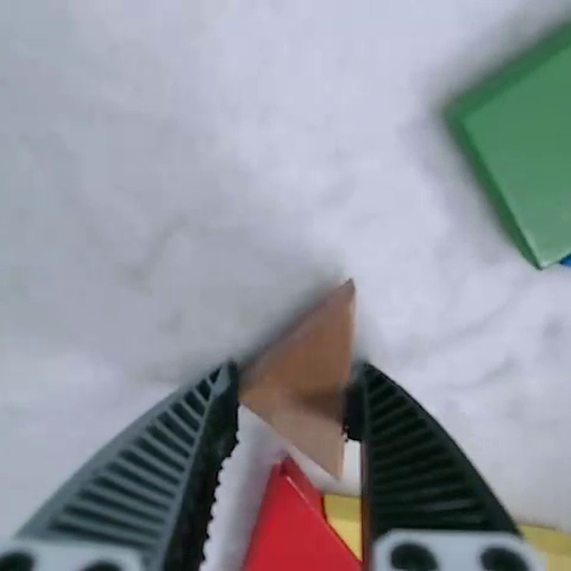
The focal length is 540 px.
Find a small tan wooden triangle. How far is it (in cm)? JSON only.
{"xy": [313, 352], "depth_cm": 10.9}
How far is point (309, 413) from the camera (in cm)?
11.6
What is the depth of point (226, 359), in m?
0.116
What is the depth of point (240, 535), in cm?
13.7
